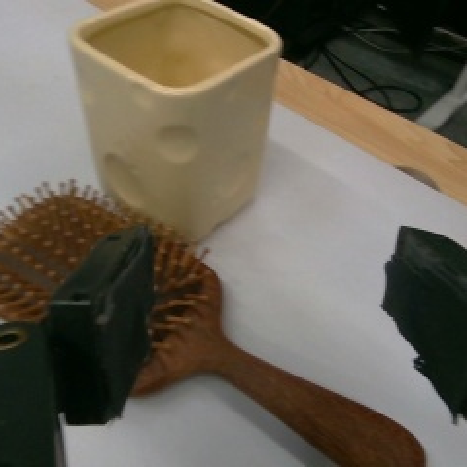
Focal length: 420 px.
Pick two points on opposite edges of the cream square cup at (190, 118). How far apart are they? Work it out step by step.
True size ≈ 9.5 cm
Opposite edges: (81, 100), (265, 131)
Size in the image = √((265 − 81)² + (131 − 100)²) = 187 px
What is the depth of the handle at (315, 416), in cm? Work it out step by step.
True size ≈ 2.3 cm
Opposite edges: (305, 439), (328, 392)
Size in the image = √((328 − 305)² + (439 − 392)²) = 52 px
Depth = focal length × true size ÷ size in the image = 420 × 2.3 ÷ 52 = 18.6 cm
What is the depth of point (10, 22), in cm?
41.2
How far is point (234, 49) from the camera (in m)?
0.227
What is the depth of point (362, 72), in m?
1.653
